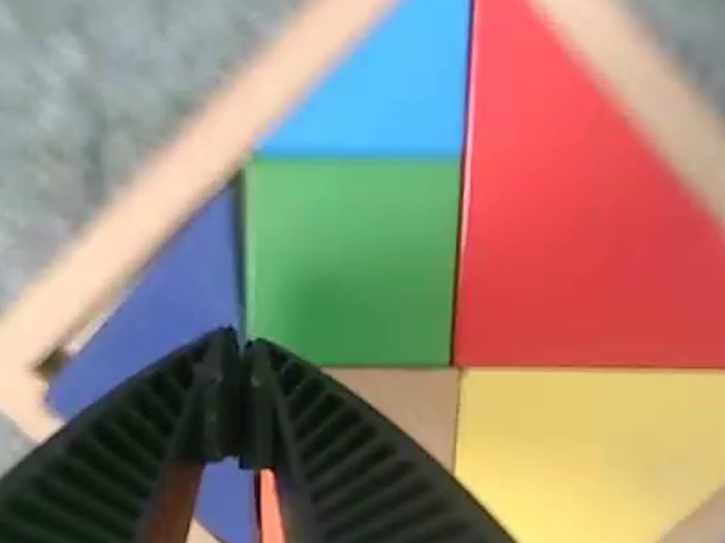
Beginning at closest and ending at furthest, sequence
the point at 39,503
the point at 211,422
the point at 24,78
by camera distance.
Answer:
the point at 39,503, the point at 211,422, the point at 24,78

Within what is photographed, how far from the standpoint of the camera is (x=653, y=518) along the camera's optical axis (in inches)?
6.18

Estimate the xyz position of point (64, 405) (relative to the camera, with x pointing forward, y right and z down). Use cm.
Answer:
(14.3, -5.3, 2.4)

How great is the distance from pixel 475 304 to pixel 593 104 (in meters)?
0.038

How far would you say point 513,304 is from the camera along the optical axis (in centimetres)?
14.4

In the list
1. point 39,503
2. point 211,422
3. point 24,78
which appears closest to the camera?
point 39,503

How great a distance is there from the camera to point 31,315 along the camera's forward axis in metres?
0.137

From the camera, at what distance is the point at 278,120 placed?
0.134 metres

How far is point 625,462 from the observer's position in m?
0.154

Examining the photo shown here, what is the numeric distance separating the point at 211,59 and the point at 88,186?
3.1 centimetres

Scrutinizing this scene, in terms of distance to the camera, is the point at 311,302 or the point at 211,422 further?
the point at 311,302

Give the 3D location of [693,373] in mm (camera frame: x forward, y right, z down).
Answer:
(150, 58, 18)

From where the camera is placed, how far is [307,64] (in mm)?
131

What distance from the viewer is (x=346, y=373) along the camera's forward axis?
0.143 metres

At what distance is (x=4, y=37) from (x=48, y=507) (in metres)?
0.083

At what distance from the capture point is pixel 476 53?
13.3 centimetres

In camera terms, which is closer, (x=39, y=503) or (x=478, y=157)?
(x=39, y=503)

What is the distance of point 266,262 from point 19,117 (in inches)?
1.95

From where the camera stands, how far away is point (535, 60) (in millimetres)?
134

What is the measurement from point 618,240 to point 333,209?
1.92 inches

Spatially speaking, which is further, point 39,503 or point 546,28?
point 546,28

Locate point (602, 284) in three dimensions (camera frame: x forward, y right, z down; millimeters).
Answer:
(145, 41, 2)
